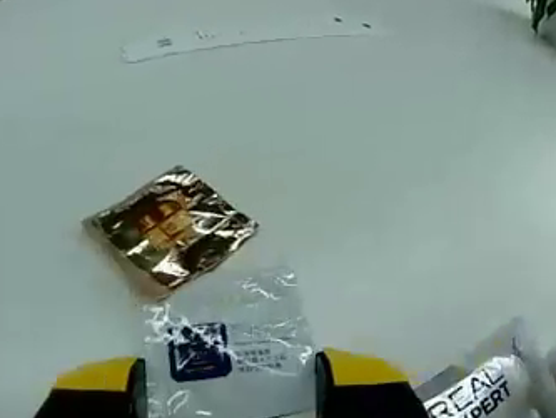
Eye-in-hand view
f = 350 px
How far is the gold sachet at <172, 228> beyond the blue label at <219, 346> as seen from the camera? about 3 cm
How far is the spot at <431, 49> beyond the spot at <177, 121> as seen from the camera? about 13 cm
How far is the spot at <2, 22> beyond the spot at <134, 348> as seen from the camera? about 27 cm
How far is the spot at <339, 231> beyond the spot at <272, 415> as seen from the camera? about 6 cm
